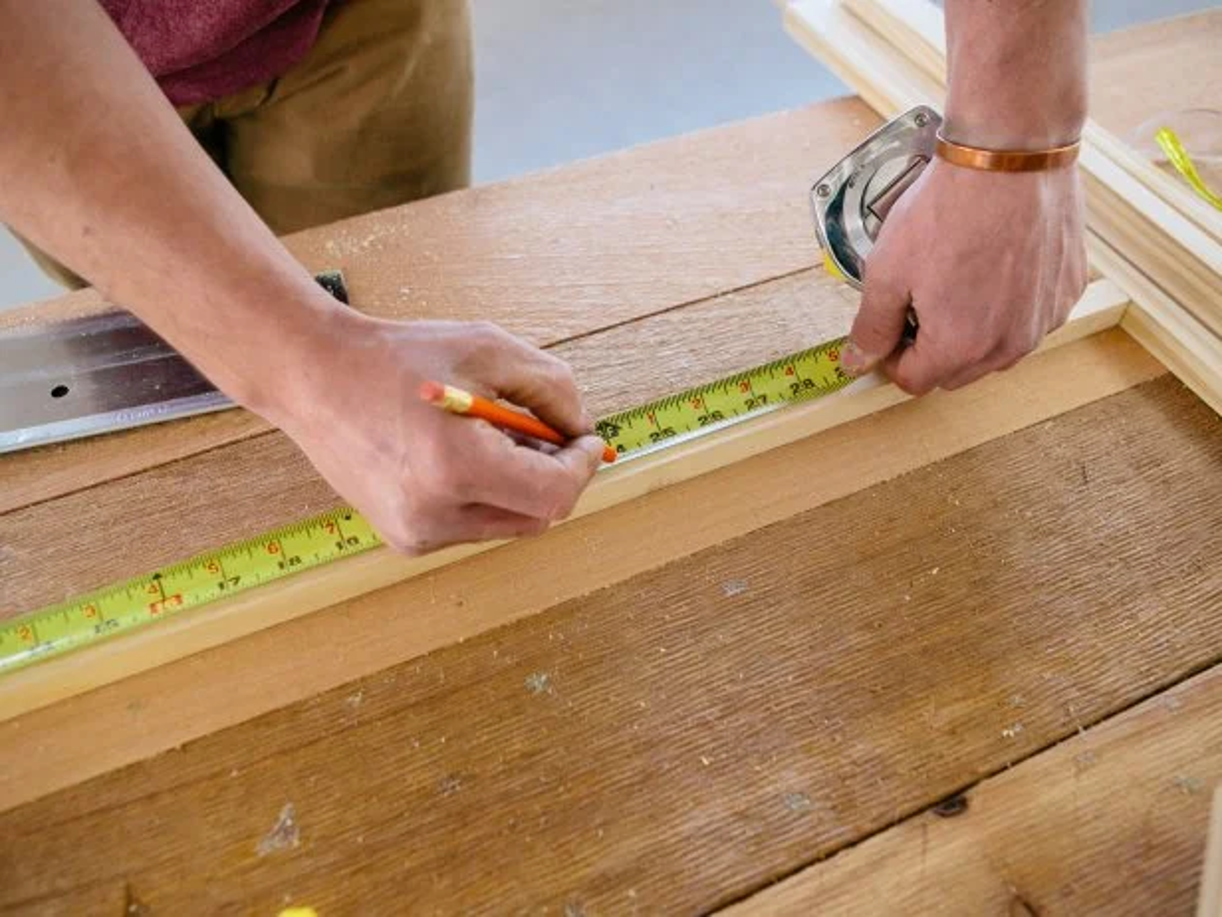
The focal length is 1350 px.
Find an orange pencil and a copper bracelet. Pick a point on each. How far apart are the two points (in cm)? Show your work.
Orange pencil: at (494, 413), depth ≈ 58.2 cm
Copper bracelet: at (1006, 157), depth ≈ 63.0 cm
Difference in the image plane ≈ 26.4 cm
Depth difference = 63.0 - 58.2 = 4.8 cm
Distance = sqrt(difference in the image plane^2 + depth difference^2) = sqrt(26.4^2 + 4.8^2) = 26.8 cm
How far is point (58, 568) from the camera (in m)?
0.675
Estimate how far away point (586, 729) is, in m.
0.623
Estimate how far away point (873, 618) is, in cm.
65.5
